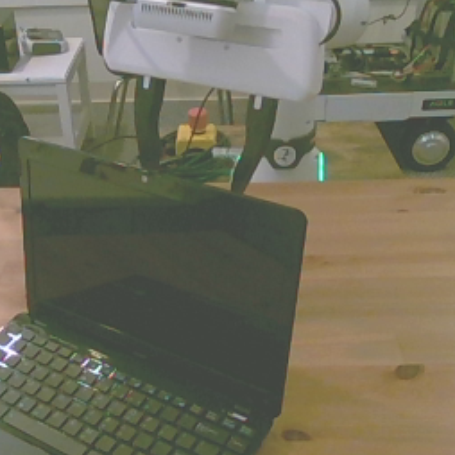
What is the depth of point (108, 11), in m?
0.62
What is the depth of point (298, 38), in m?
0.55
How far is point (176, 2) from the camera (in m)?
0.59
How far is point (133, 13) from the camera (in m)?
0.62
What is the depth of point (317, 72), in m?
0.57
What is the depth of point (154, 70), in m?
0.62
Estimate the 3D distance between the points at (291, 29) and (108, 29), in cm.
17.0
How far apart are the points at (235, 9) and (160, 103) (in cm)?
11.2
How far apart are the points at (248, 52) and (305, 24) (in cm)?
5.2
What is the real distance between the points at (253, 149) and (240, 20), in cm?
10.8
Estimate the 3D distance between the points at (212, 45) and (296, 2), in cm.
7.6
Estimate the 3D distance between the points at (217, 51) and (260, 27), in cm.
4.1
